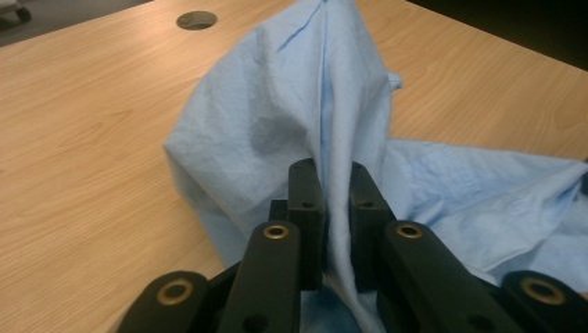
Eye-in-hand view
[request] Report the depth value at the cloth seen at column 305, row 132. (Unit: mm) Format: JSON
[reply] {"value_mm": 106}
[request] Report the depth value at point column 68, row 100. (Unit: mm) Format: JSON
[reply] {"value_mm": 274}
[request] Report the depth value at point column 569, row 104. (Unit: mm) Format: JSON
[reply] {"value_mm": 289}
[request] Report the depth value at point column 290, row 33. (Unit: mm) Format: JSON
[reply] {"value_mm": 128}
